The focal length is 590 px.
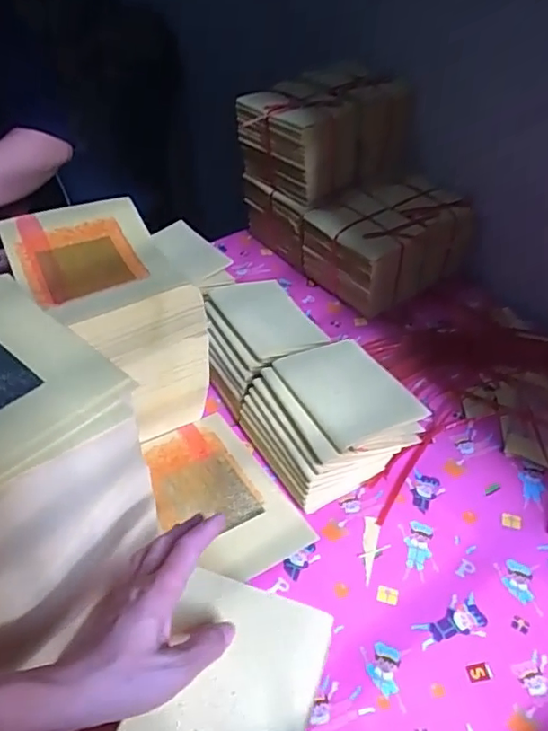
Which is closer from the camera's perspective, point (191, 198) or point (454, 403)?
point (454, 403)

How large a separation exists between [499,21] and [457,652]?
33.65 inches

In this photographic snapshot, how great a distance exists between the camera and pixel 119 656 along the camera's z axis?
34.2 cm

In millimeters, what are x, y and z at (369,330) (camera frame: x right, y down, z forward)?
(147, -55, 901)

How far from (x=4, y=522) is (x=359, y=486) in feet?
1.390

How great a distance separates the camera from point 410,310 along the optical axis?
93.0cm

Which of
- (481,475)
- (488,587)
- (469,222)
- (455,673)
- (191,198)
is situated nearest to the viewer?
(455,673)

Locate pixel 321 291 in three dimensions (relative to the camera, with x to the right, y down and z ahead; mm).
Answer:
(78, -123, 973)

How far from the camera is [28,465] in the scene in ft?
1.251

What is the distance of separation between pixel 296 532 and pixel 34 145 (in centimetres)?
61.6

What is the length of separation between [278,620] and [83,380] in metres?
0.227

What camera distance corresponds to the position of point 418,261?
90.0cm

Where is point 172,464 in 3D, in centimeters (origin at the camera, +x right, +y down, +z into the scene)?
(-12.4, 12.2, 71.9)

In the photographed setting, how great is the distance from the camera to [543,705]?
0.537 meters

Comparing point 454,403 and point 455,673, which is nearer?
point 455,673

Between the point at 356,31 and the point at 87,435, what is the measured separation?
2.255 feet

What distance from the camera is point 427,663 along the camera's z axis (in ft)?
1.851

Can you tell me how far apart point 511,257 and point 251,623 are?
73.1 cm

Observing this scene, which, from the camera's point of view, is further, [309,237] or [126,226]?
[309,237]

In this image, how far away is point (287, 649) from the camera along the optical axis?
415mm

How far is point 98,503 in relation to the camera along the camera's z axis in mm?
481

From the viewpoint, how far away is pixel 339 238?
2.864 ft

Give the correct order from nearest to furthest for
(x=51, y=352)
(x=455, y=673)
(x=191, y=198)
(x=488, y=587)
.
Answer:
(x=51, y=352)
(x=455, y=673)
(x=488, y=587)
(x=191, y=198)
